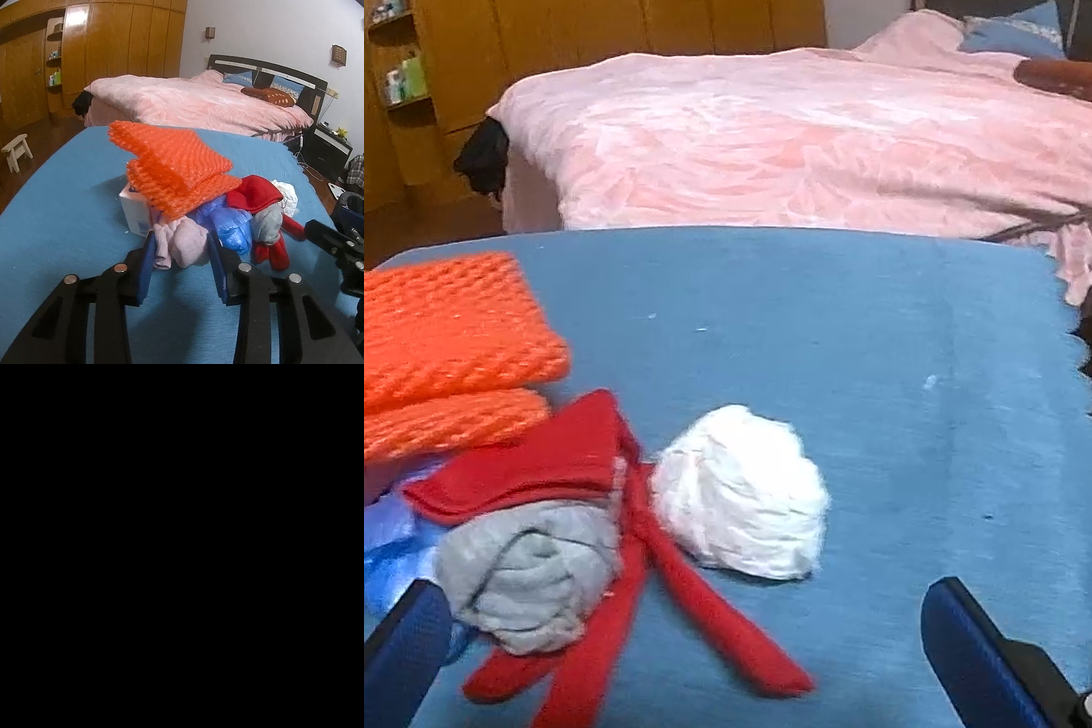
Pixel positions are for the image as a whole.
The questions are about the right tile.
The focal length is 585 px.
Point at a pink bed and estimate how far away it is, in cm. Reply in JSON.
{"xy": [875, 145], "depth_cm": 61.0}
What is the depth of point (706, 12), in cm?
260.7
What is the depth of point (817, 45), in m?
2.92
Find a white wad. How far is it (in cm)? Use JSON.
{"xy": [746, 498], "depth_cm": 17.7}
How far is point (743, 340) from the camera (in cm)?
30.6
